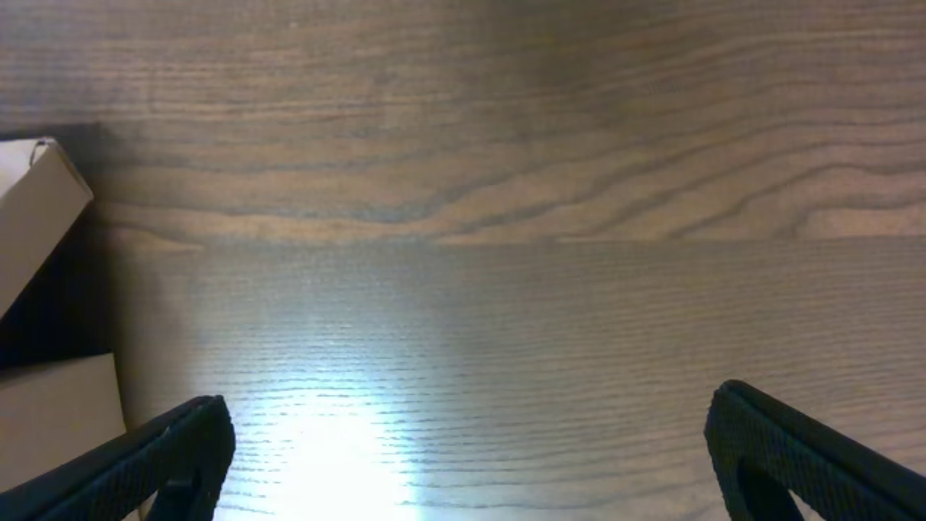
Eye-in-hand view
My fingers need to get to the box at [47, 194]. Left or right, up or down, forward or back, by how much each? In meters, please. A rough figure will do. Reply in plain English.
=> 0.22 m left, 0.00 m up and 0.16 m forward in the hand's frame.
